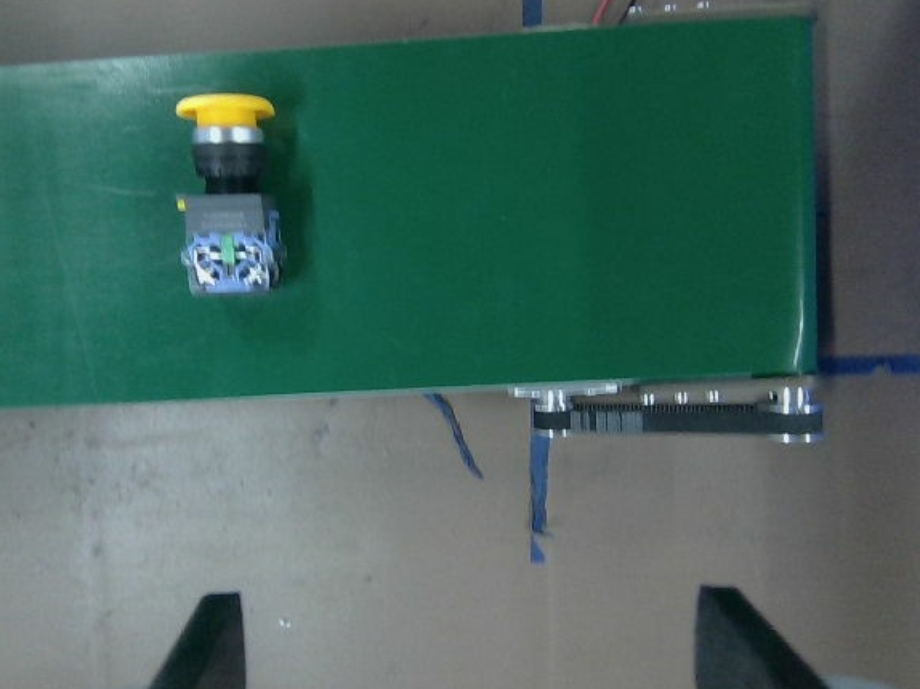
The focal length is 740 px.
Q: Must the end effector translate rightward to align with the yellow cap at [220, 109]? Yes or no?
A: no
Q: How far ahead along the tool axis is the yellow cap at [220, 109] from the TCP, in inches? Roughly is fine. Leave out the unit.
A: 6
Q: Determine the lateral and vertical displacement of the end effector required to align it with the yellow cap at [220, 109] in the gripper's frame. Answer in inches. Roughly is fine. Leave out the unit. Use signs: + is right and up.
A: -4, 5
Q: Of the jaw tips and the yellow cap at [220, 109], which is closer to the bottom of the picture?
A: the jaw tips
